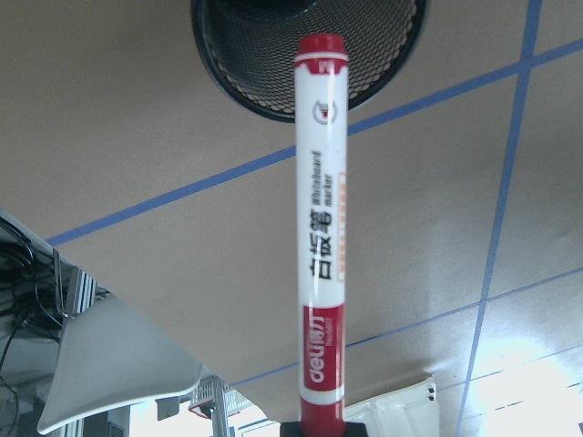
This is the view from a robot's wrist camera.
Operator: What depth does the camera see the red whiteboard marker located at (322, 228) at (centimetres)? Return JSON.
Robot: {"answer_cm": 11.9}
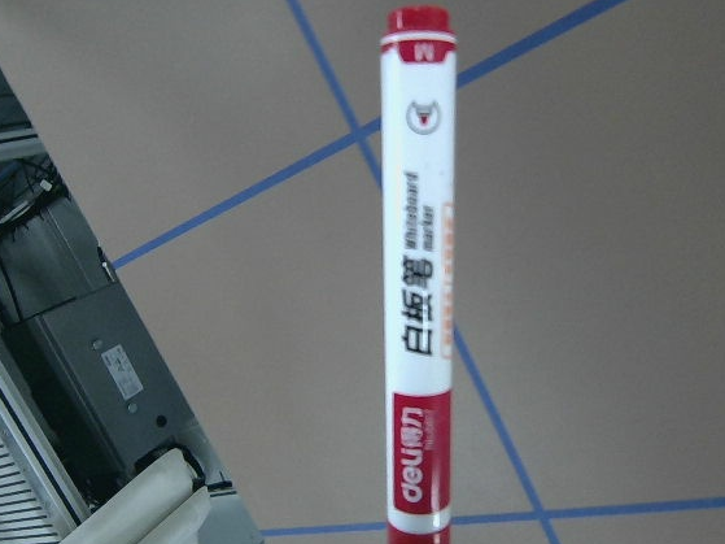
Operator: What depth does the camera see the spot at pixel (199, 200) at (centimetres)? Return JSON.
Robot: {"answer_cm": 63.7}
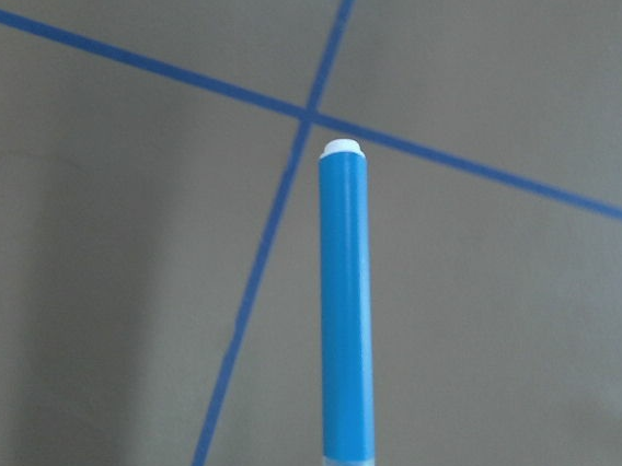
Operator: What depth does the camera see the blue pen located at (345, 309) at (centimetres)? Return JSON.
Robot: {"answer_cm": 13.9}
